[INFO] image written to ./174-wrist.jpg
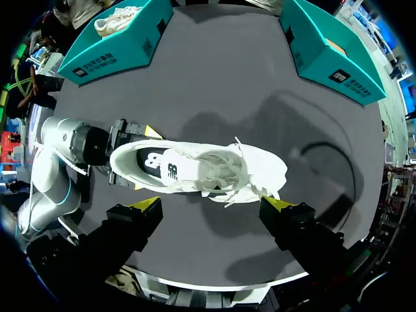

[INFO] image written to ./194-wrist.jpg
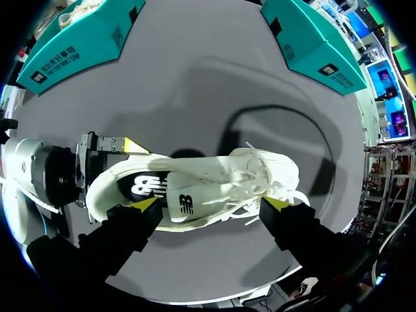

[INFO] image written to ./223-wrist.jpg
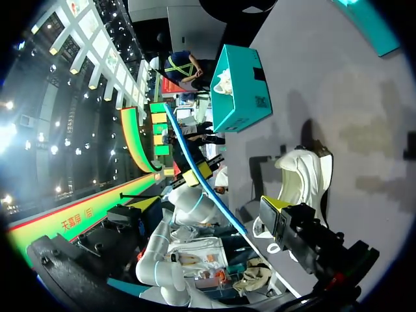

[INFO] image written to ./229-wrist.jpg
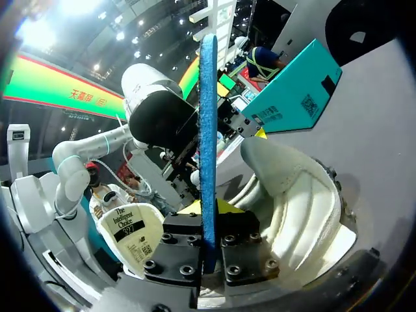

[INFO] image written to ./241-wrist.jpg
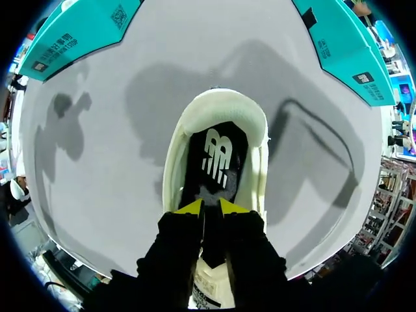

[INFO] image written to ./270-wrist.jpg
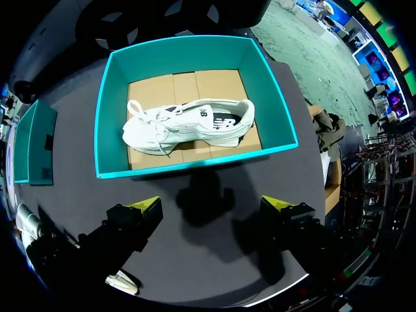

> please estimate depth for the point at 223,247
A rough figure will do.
Around 302 mm.
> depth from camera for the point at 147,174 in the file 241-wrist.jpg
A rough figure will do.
Around 178 mm.
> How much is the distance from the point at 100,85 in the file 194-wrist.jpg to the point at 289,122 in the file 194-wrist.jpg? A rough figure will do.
Around 399 mm.
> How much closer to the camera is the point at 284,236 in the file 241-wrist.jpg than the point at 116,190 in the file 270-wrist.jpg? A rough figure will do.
81 mm.
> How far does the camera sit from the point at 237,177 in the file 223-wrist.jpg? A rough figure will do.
Around 816 mm.
